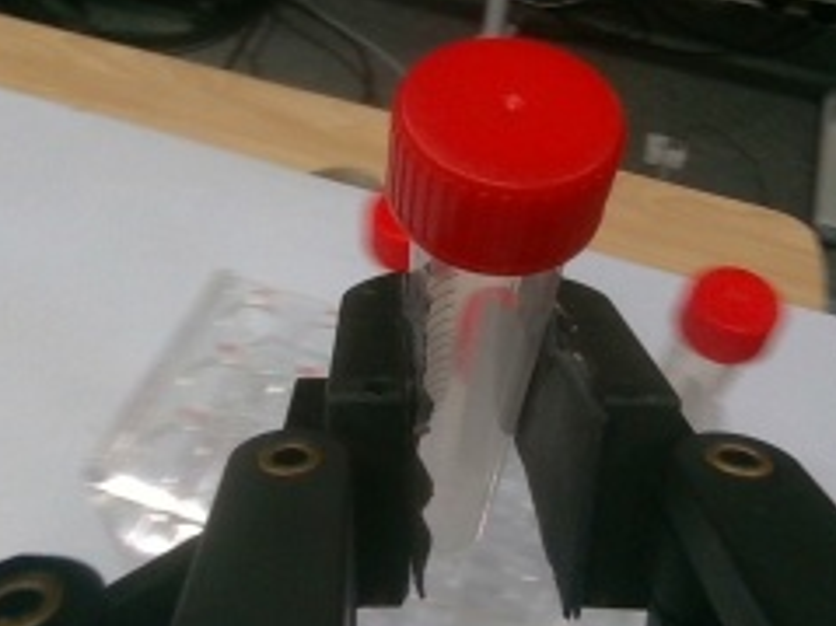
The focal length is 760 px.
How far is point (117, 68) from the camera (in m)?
0.487
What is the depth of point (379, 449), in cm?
7.5
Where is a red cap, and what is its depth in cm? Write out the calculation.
Pixel: (505, 117)
Edge pixels: (472, 270), (529, 43)
Size in pixels = sqrt((529 - 472)^2 + (270 - 43)^2) = 234 px
Actual size ≈ 1.8 cm
Depth = focal length * actual size / size in pixels = 760 * 1.8 / 234 = 5.8 cm
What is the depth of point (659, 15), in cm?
187.4
